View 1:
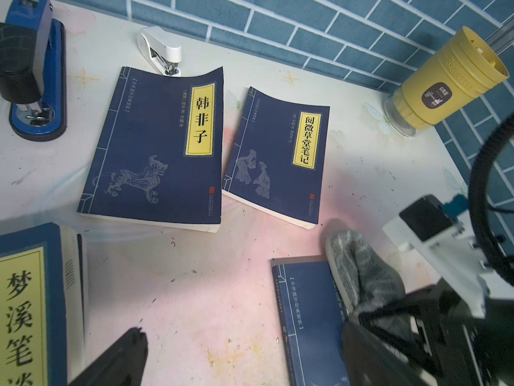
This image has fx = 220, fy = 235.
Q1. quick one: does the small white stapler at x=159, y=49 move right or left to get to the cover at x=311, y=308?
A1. right

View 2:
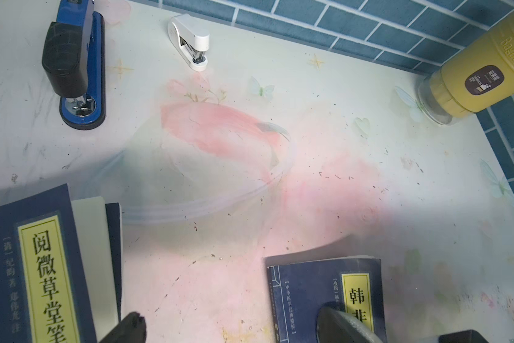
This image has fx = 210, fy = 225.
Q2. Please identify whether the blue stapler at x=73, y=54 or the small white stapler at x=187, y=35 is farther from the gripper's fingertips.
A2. the small white stapler

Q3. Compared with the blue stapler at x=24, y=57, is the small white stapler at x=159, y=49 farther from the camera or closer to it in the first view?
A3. farther

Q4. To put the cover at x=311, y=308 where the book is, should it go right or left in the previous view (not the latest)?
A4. left

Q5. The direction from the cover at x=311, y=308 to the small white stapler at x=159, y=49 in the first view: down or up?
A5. up

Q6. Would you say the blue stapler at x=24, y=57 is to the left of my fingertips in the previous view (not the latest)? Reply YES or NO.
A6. YES

